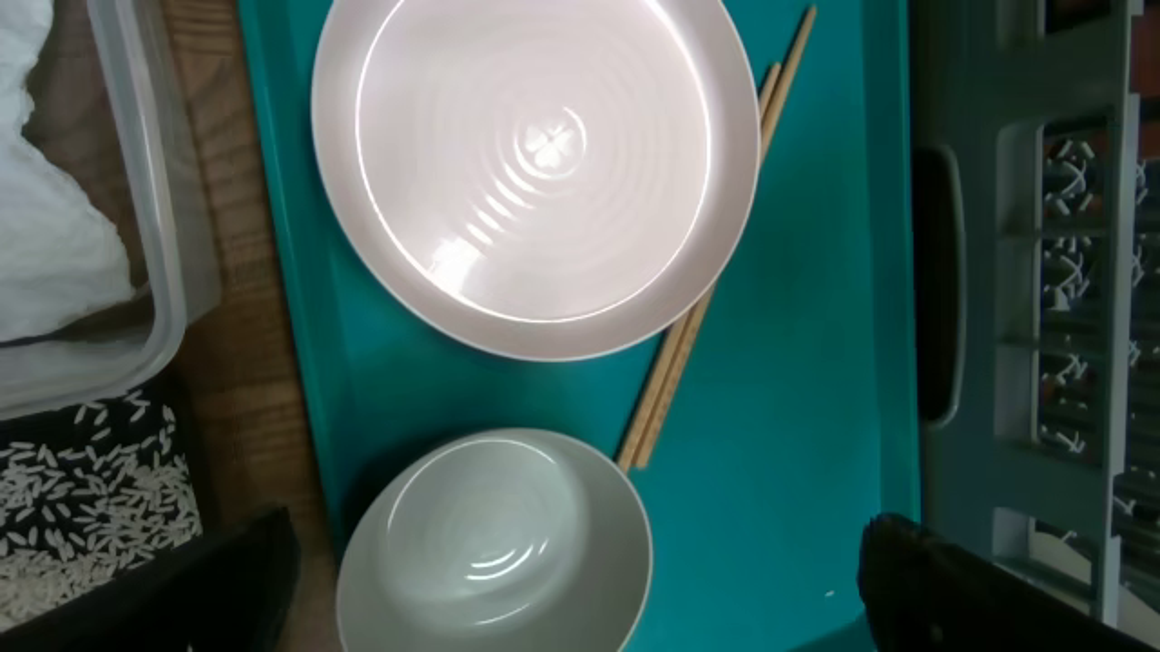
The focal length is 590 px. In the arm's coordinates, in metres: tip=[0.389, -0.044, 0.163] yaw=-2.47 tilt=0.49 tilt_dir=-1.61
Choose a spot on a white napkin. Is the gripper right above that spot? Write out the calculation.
White napkin: pixel (62, 250)
Where the gripper would land: (452, 372)
Offset right in the picture ~ -0.132 m
Offset up in the picture ~ 0.050 m
Picture right, in the arm's axes = (cos(yaw), sin(yaw)) = (cos(-2.47), sin(-2.47)) = (-0.783, -0.622)
Picture up, in the arm's axes = (-sin(yaw), cos(yaw)) = (0.622, -0.783)
Move = offset right * picture right + offset up * picture up = -0.132 * (-0.783, -0.622) + 0.050 * (0.622, -0.783) = (0.134, 0.043) m
Target = tip + move = (0.389, -0.044) + (0.134, 0.043) = (0.523, -0.001) m
Length of the move = sqrt(0.134**2 + 0.043**2) = 0.141 m
Lined up (within 0.02 m)? 0.141 >= 0.02, so no
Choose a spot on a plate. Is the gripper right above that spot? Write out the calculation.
Plate: pixel (537, 133)
Where the gripper would land: (452, 372)
Offset right in the picture ~ 0.036 m
Offset up in the picture ~ 0.103 m
Picture right, in the arm's axes = (cos(yaw), sin(yaw)) = (cos(-2.47), sin(-2.47)) = (-0.783, -0.622)
Picture up, in the arm's axes = (-sin(yaw), cos(yaw)) = (0.622, -0.783)
Move = offset right * picture right + offset up * picture up = 0.036 * (-0.783, -0.622) + 0.103 * (0.622, -0.783) = (0.036, -0.103) m
Target = tip + move = (0.389, -0.044) + (0.036, -0.103) = (0.425, -0.147) m
Length of the move = sqrt(0.036**2 + (-0.103)**2) = 0.109 m
Lined up (within 0.02 m)? 0.109 >= 0.02, so no
